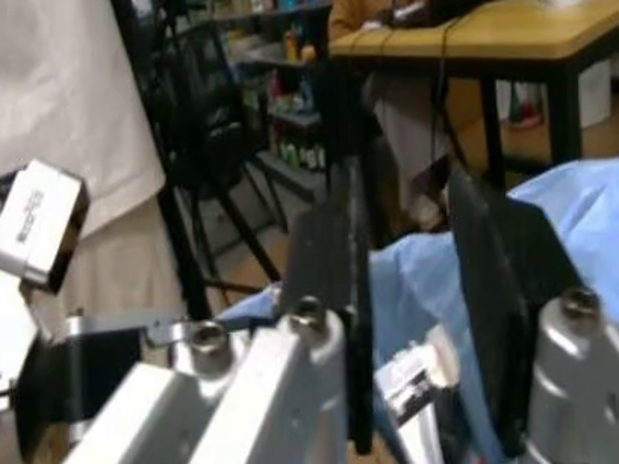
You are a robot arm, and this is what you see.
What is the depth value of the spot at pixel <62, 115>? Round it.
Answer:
It's 64cm away.
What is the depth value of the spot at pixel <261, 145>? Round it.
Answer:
It's 287cm away.
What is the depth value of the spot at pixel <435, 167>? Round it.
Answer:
It's 179cm away.
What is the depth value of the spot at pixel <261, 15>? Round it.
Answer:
It's 294cm away.
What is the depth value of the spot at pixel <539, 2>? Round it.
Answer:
It's 125cm away.
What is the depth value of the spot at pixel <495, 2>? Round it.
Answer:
It's 149cm away.
